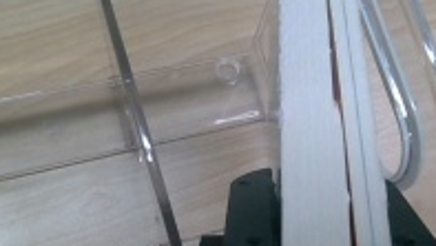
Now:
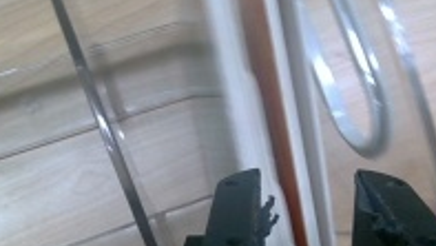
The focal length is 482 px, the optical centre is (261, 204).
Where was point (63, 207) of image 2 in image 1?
[70, 228]
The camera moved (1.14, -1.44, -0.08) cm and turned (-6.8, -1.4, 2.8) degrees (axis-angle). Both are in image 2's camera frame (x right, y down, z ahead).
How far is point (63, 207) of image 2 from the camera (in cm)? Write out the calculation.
Same point in image 1: (70, 228)
Lens distortion: small
Corrected for the turn = (70, 228) rotated by (6.8, 1.4, -2.8) degrees = (83, 180)
Parallax in y = 180 − 207 = -27 px
Pixels from centre = 180 − 204 = -24 px
Depth = (focal length × move down − pixels from centre × move ahead) ÷ parallax = (482 × (-1.44) − (-24) × (-0.08)) ÷ (-27) = (-694.08 − 1.92) ÷ (-27) = -696 ÷ (-27) = 25.8 cm
